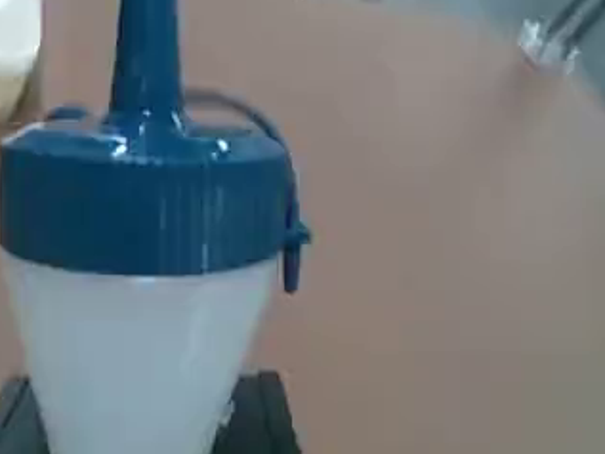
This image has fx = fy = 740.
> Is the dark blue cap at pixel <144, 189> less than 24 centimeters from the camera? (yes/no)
yes
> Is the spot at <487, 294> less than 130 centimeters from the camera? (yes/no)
yes
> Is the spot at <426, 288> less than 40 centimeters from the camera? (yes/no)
no
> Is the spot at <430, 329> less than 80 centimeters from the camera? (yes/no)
yes
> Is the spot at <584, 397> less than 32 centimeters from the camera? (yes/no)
no
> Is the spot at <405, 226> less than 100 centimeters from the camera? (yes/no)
yes
